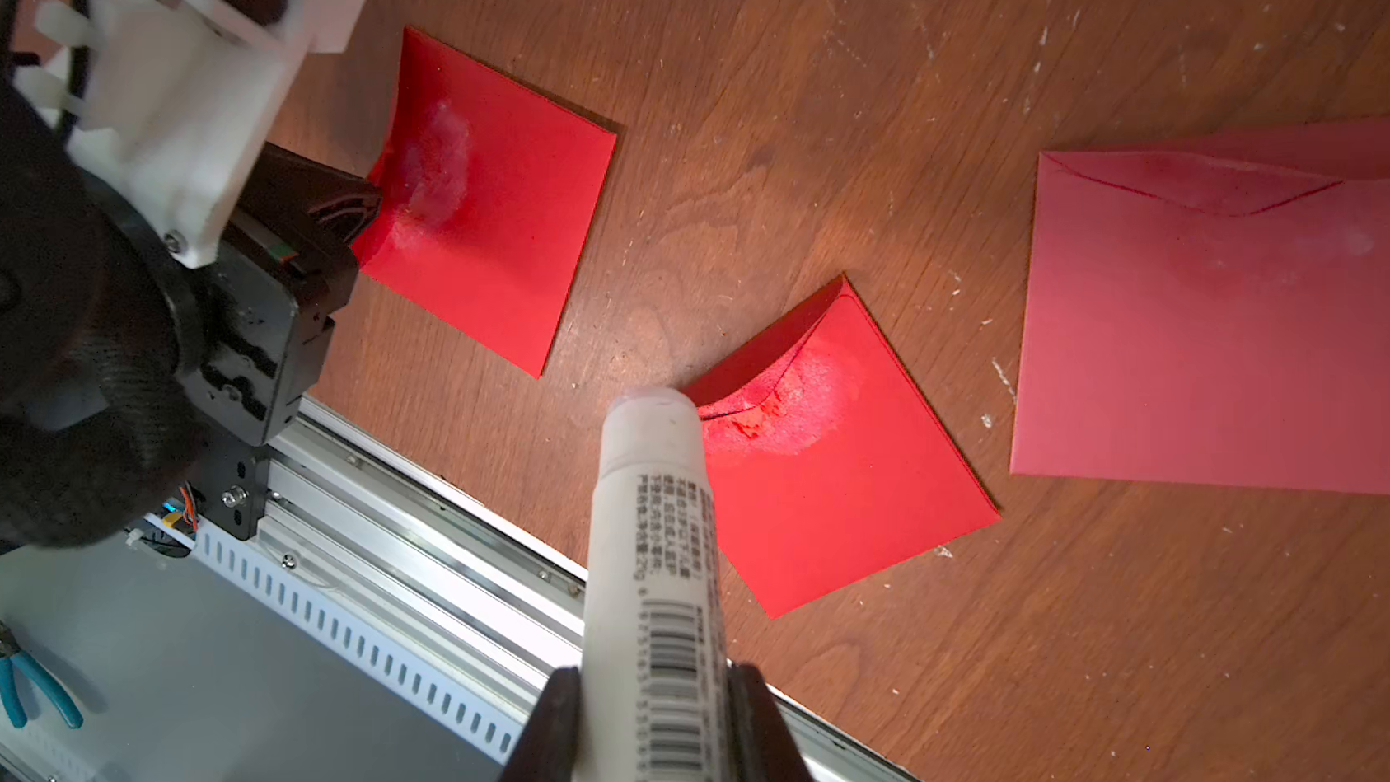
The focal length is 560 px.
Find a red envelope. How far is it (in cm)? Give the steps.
Pixel: (1246, 269)
Edge pixels: (1238, 484), (1256, 131)
Size in pixels = √((1256 - 1238)² + (484 - 131)²) = 353 px
Physical size ≈ 10.6 cm
Distance from the camera = focal length × physical size / size in pixels = 560 × 10.6 / 353 = 16.8 cm
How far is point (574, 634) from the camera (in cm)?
30.1
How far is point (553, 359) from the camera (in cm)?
25.9
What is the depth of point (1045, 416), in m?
0.202
